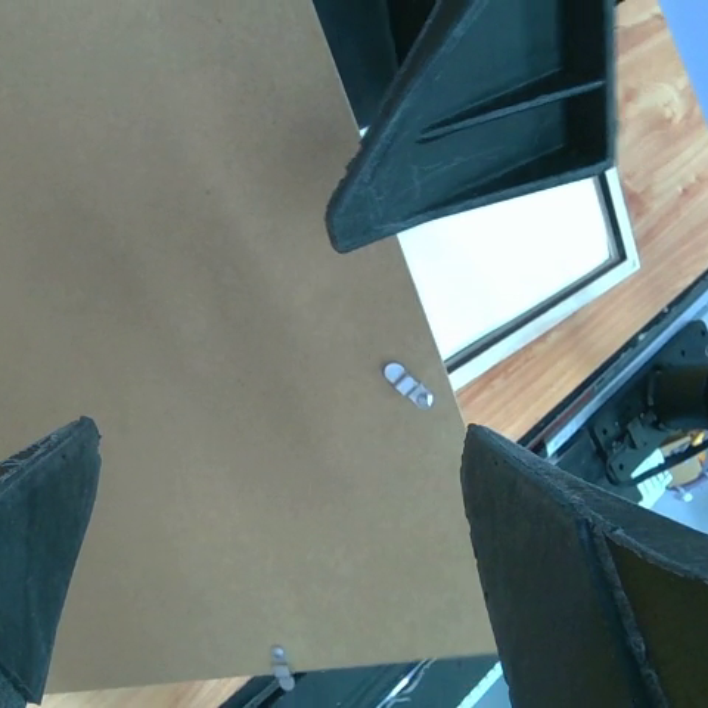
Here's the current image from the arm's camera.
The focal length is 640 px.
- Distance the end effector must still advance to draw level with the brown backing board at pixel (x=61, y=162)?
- 0.154 m
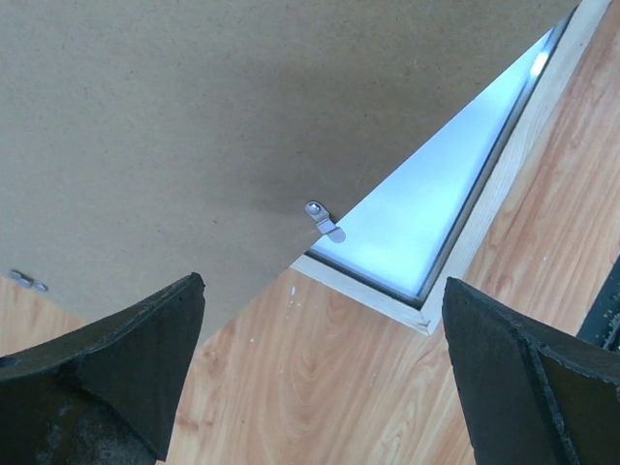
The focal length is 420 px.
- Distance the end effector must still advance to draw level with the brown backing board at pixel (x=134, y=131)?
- 0.057 m
